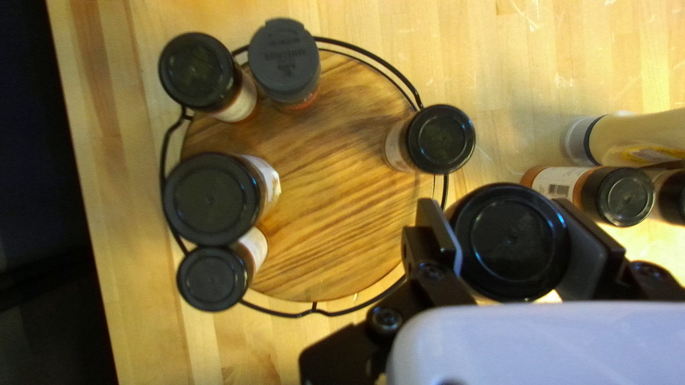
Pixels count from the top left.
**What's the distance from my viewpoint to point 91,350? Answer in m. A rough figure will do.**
0.55

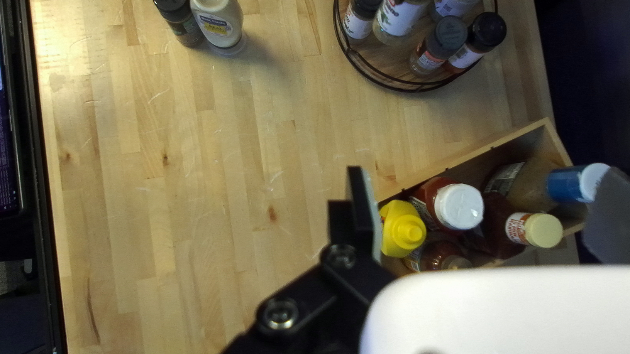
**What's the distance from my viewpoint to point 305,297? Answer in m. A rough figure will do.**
0.11

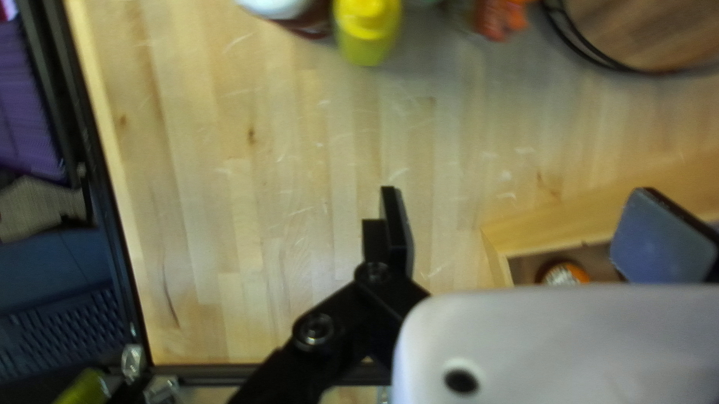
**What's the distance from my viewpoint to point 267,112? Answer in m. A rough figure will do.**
0.41

